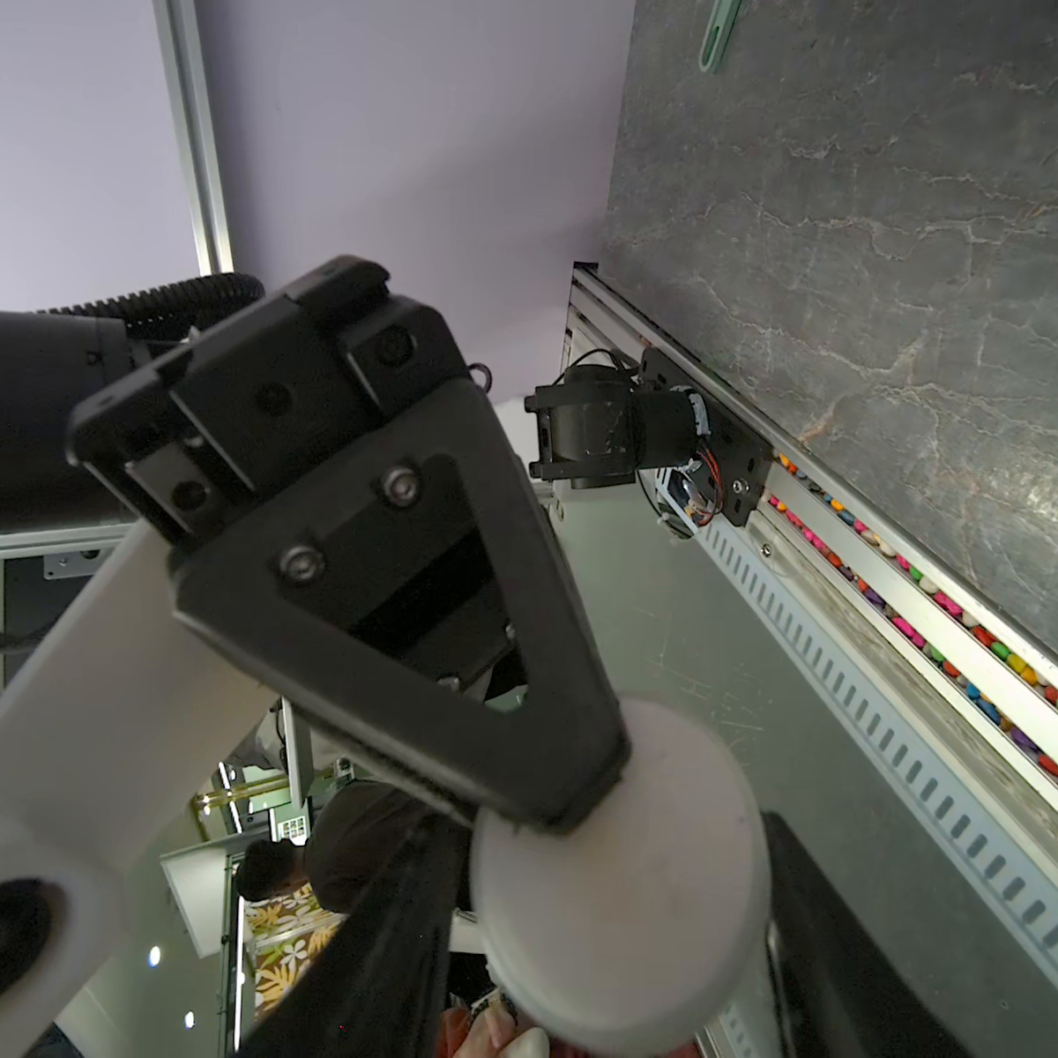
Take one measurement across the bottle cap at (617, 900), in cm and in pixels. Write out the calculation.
True span ≈ 4.0 cm
Edge pixels: (503, 988), (754, 796)
Apparent span = √((754 - 503)² + (988 - 796)²) = 316 px
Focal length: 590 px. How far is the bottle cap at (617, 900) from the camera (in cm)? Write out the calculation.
Depth = focal length × true span / apparent span = 590 × 4.0 / 316 = 7.5 cm
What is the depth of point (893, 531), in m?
0.348
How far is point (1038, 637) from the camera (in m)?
0.280
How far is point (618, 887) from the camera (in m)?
0.080
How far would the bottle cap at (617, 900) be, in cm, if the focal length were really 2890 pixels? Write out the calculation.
Depth = focal length × true span / apparent span = 2890 × 4.0 / 316 = 36.6 cm
